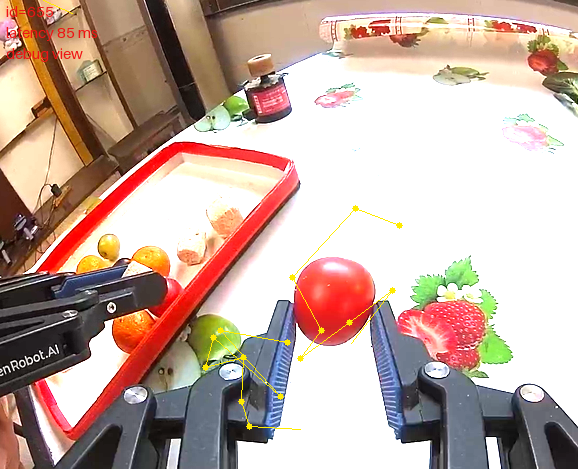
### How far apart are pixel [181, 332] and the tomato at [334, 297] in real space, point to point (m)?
0.162 meters

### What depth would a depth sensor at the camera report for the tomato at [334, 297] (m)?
0.108 meters

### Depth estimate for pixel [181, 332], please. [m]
0.228 meters

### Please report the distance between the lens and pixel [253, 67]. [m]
0.384 meters

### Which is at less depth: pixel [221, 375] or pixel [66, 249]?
pixel [221, 375]

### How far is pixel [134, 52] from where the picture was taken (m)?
1.764 meters

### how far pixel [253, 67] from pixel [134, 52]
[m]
1.985 meters

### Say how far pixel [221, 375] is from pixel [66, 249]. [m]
0.332 meters

